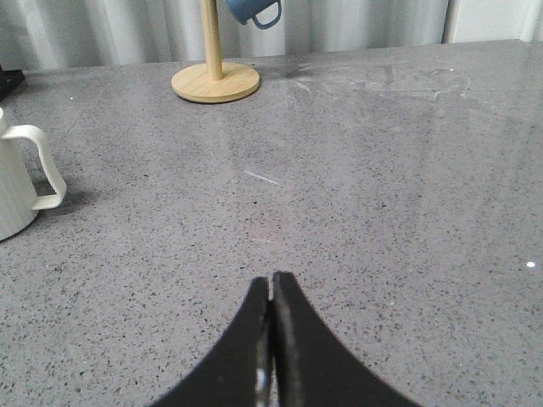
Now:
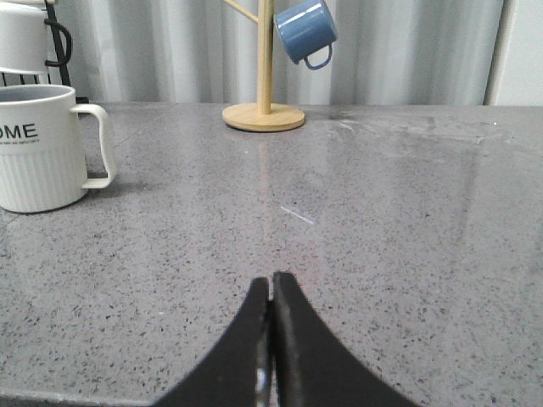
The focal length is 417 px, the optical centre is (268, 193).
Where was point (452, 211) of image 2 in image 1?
[407, 198]
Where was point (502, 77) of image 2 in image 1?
[459, 13]
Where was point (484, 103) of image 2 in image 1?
[442, 39]
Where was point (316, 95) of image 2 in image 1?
[270, 42]
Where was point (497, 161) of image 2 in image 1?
[452, 124]
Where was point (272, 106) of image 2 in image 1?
[224, 67]
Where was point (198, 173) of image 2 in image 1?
[153, 170]
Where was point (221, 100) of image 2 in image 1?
[169, 57]
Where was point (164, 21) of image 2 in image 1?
out of view
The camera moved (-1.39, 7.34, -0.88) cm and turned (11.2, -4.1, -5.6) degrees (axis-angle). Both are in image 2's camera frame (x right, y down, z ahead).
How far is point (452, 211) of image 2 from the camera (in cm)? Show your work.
Same point in image 1: (407, 198)
Lens distortion: small
With the camera's turn undone = (407, 198) rotated by (-11.2, 4.1, 5.6) degrees = (440, 298)
Parallax in y = 298 - 211 = 87 px
Pixels from centre = 298 - 193 = 105 px
Depth = (focal length · move down - pixels from centre · move ahead) / parallax = (417 · 7.34 - 105 · (-0.88)) / 87 = (3060.78 - (-92.4)) / 87 = 3153.18 / 87 = 36.2 cm
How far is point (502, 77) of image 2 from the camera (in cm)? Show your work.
Same point in image 1: (459, 13)
Lens distortion: small
With the camera's turn undone = (459, 13) rotated by (-11.2, 4.1, 5.6) degrees = (496, 118)
Parallax in y = 118 - 77 = 41 px
Pixels from centre = 118 - 193 = -75 px
Depth = (focal length · move down - pixels from centre · move ahead) / parallax = (417 · 7.34 - (-75) · (-0.88)) / 41 = (3060.78 - 66) / 41 = 2994.78 / 41 = 73.0 cm
